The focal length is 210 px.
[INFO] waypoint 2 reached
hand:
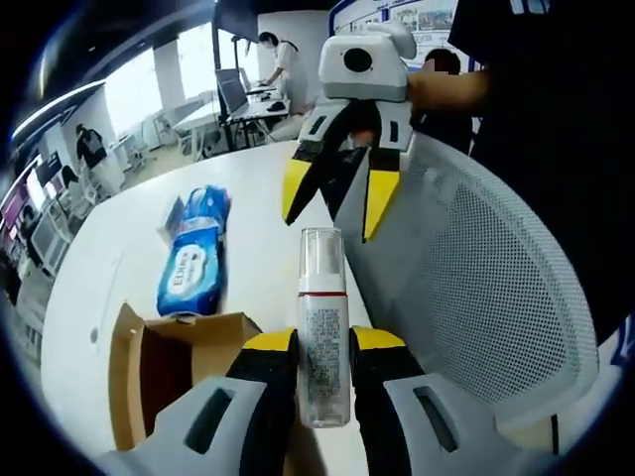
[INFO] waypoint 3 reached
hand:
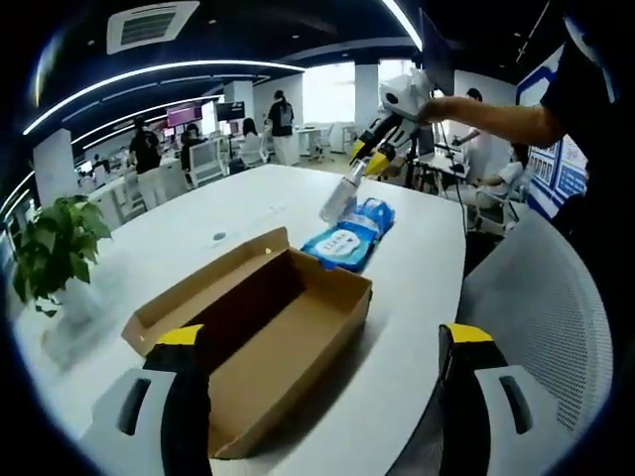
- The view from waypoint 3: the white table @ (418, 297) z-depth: 357 mm
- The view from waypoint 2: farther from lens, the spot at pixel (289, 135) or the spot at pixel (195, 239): the spot at pixel (289, 135)
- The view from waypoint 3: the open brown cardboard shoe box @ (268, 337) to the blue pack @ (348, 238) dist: 273 mm
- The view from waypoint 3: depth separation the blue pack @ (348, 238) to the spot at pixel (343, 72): 3724 mm
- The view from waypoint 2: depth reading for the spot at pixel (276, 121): 1905 mm
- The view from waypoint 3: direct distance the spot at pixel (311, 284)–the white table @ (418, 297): 202 mm
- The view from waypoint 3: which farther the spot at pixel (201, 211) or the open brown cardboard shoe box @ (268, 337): the spot at pixel (201, 211)
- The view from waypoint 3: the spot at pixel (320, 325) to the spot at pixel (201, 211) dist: 642 mm
